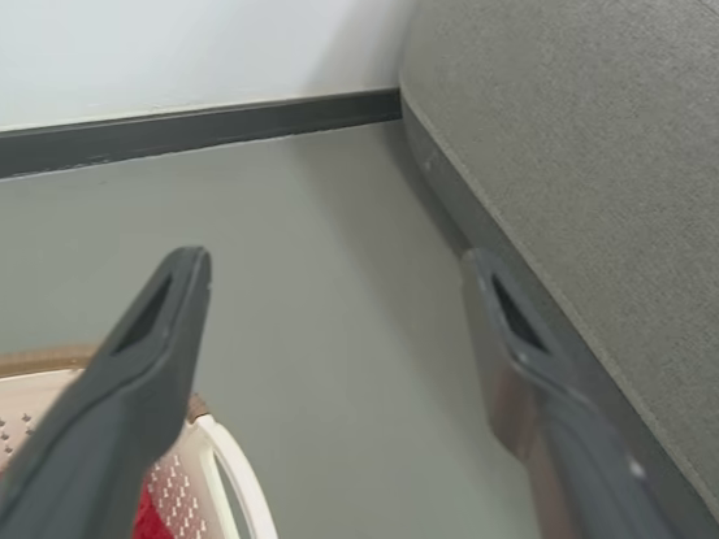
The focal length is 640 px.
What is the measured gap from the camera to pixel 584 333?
0.486 meters

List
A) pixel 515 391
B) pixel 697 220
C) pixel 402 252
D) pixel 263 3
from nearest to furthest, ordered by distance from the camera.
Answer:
1. pixel 515 391
2. pixel 697 220
3. pixel 263 3
4. pixel 402 252

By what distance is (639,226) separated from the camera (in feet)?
1.403

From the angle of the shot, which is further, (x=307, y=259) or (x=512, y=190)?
(x=307, y=259)

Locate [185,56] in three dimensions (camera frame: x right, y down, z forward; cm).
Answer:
(-15.3, -19.0, 54.3)

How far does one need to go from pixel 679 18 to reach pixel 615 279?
6.96 inches

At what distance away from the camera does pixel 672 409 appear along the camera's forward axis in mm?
440

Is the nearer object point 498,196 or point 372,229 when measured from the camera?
point 498,196

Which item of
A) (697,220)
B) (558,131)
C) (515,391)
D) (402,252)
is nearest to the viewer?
(515,391)

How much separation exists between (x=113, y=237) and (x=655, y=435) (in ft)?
1.497

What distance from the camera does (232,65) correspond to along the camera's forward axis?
0.580 metres

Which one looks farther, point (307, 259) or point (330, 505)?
point (307, 259)

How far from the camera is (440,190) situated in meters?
0.614

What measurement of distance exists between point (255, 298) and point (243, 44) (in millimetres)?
233

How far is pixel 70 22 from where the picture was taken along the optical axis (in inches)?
18.31

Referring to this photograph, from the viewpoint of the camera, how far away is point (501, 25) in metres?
0.482

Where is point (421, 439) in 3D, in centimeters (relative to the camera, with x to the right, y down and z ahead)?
(5.3, 14.1, 53.0)

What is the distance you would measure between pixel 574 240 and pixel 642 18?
0.159m

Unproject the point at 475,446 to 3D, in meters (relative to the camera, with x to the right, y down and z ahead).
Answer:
(0.099, 0.149, 0.542)

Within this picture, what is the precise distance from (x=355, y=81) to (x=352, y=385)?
337 millimetres

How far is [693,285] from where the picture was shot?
406mm

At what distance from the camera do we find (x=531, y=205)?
0.499 m

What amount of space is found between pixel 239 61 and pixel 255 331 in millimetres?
254
